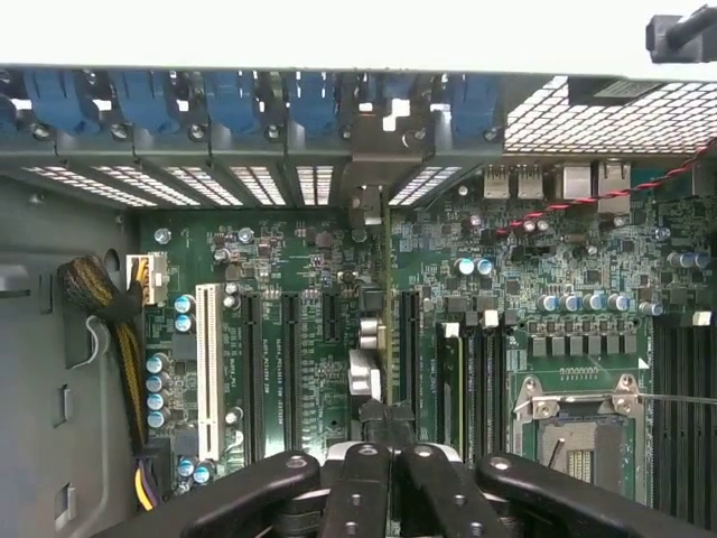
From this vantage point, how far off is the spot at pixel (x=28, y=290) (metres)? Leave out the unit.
0.146

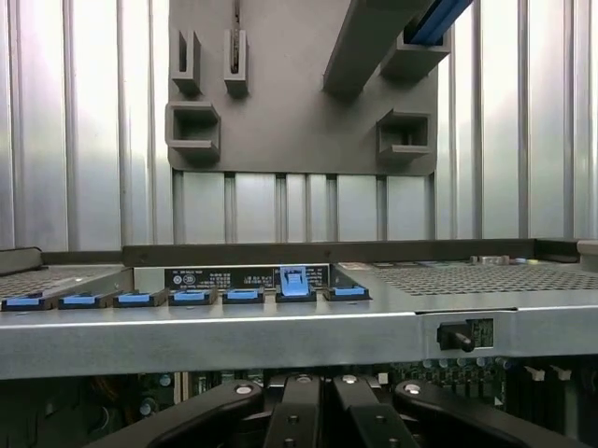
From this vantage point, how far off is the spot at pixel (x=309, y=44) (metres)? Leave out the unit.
0.283

